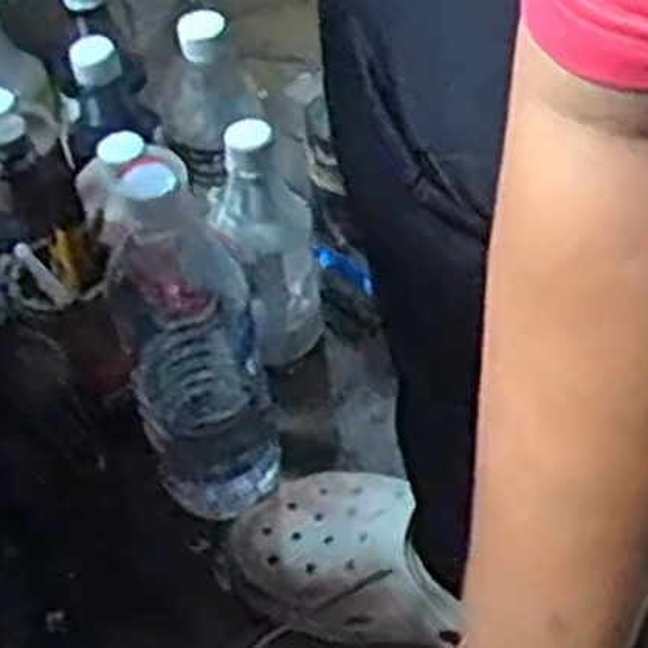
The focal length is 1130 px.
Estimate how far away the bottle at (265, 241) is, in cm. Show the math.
Edge pixels: (226, 128), (312, 348)
True size ≈ 15.7 cm
Size in pixels = √((312 − 226)² + (348 − 128)²) = 236 px
Depth = focal length × true size ÷ size in pixels = 1130 × 15.7 ÷ 236 = 75.2 cm
